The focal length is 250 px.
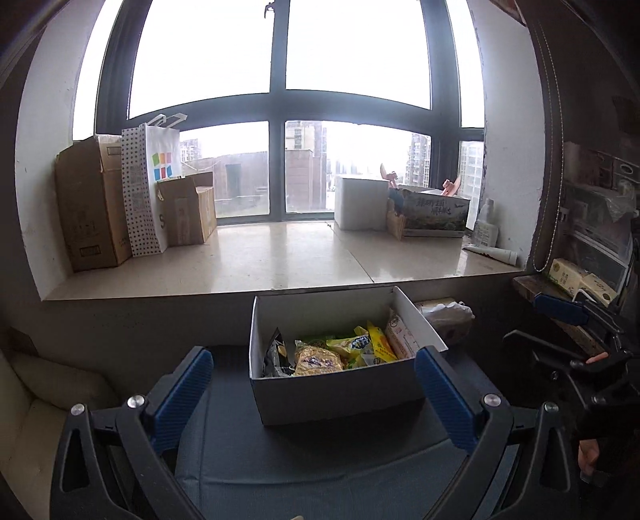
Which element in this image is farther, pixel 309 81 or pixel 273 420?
pixel 309 81

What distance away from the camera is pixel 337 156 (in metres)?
0.905

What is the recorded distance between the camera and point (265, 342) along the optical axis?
0.499m

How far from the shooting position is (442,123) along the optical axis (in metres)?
0.850

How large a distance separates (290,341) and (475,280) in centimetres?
48.3

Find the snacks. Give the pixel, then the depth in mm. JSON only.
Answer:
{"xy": [343, 352], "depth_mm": 419}

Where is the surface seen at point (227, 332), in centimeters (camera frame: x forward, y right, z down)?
(48.3, -18.5, 11.5)

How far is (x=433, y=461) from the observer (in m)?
0.257

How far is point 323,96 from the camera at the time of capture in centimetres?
76.2

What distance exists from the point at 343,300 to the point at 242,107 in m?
0.802

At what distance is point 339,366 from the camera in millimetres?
384

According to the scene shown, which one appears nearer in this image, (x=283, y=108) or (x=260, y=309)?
(x=260, y=309)

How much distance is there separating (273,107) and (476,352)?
1131mm

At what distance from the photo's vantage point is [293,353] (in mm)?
480

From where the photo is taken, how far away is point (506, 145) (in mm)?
555

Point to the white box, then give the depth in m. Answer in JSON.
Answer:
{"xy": [336, 396], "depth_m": 0.315}

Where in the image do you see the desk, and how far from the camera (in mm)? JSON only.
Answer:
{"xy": [304, 460], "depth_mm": 278}

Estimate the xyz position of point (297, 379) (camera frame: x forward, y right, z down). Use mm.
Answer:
(287, -23, 126)

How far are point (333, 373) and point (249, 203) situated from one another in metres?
0.820

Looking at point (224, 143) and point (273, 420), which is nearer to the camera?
point (273, 420)
